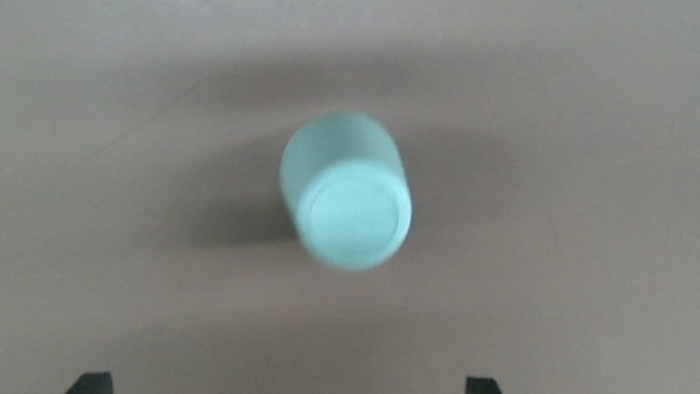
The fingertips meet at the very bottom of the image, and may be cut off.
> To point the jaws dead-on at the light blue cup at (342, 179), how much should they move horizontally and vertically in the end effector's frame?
The gripper should go 0.016 m right and 0.043 m up.
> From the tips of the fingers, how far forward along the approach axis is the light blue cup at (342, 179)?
0.128 m in the pointing direction.
